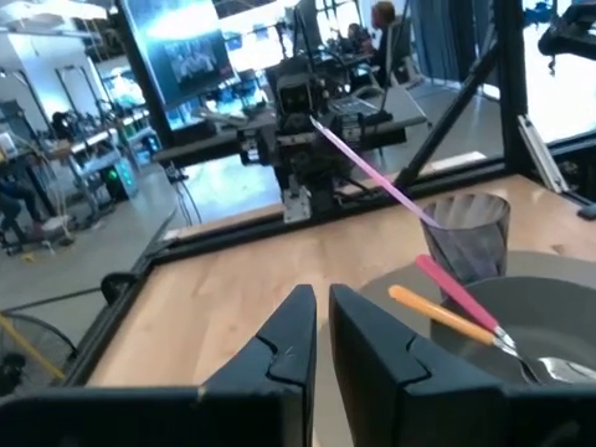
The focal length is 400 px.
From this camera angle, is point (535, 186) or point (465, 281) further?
point (535, 186)

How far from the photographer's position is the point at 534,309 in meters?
0.390

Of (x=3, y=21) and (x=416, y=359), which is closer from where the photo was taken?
(x=416, y=359)

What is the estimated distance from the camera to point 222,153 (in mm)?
1189

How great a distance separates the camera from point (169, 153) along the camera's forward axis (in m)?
1.190

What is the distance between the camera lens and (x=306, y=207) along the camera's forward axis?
2.639 ft

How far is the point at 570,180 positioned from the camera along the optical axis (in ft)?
2.468

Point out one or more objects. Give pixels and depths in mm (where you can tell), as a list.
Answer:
- orange-handled utensil [443, 314]: 369 mm
- long pink utensil [374, 174]

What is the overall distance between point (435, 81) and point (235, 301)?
465.6 centimetres

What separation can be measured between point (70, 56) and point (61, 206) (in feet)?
6.475

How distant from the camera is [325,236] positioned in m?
0.729

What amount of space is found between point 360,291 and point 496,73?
44.7cm

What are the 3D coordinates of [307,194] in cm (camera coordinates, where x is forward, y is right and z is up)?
(77.8, 1.7, 5.6)

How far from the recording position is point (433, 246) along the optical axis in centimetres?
42.8

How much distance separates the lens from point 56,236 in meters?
4.218

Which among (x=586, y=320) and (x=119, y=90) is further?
(x=119, y=90)

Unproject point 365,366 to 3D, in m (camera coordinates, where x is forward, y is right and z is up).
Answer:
(0.075, 0.012, -0.027)

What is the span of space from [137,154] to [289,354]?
5.453 meters
